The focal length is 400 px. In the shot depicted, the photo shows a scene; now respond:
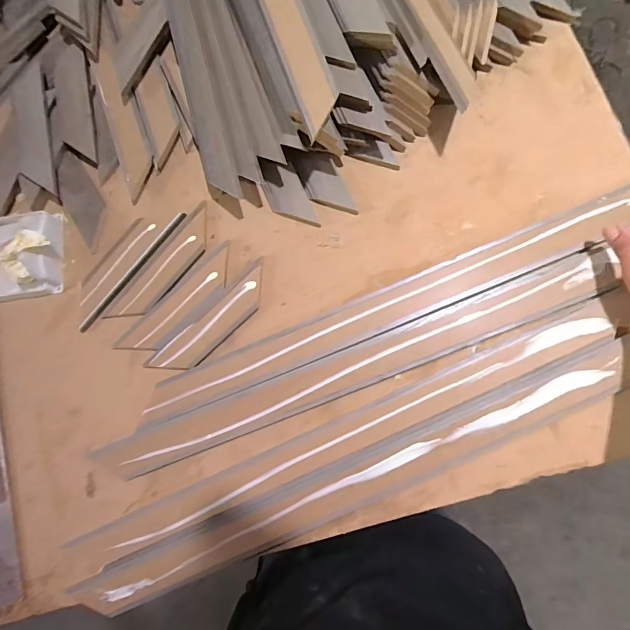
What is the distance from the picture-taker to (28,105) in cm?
54.2

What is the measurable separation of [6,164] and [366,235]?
1.617 ft

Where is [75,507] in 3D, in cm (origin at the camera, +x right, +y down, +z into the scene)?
(-27.4, 22.0, 45.6)

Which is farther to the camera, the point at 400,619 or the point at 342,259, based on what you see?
the point at 342,259

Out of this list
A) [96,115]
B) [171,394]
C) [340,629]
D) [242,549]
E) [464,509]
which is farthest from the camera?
[464,509]

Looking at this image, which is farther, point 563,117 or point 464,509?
point 464,509

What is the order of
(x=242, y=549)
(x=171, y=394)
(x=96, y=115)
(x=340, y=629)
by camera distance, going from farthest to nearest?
1. (x=96, y=115)
2. (x=171, y=394)
3. (x=242, y=549)
4. (x=340, y=629)

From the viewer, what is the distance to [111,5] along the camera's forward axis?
539 mm

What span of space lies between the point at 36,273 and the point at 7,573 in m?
0.34

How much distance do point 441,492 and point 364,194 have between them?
0.34 meters

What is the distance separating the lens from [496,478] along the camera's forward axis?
40.9 cm

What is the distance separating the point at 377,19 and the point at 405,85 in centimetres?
7.2

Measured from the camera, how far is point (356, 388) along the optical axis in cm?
44.2

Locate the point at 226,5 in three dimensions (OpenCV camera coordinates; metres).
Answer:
(-0.105, -0.368, 0.474)

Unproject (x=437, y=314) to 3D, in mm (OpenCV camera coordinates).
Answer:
(135, 0, 440)

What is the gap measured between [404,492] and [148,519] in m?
0.29

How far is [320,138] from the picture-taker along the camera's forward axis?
0.43 meters

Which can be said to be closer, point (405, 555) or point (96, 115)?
point (405, 555)

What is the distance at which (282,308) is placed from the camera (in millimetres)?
474

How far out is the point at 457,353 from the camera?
0.43 m

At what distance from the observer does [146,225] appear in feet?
1.67

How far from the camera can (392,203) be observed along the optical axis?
47.4 centimetres

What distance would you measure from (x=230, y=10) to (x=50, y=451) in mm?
576
